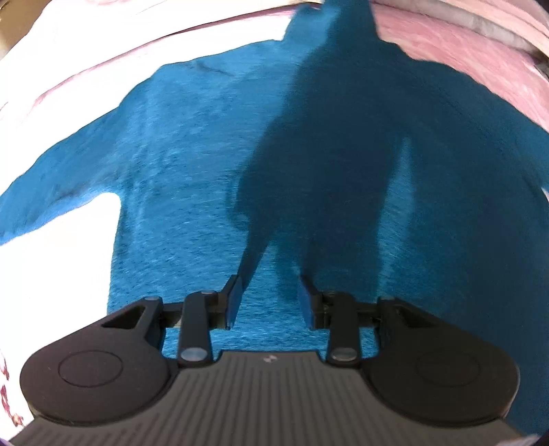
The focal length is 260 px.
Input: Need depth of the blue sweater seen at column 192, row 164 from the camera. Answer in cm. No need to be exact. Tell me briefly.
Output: Its depth is about 21 cm.
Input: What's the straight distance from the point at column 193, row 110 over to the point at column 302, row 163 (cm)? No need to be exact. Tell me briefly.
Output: They're about 13 cm apart.
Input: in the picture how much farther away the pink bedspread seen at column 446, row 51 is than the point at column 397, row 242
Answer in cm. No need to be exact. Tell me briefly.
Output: Roughly 10 cm farther from the camera.
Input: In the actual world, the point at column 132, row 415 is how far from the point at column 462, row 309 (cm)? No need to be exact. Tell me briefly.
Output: Somewhere around 21 cm.
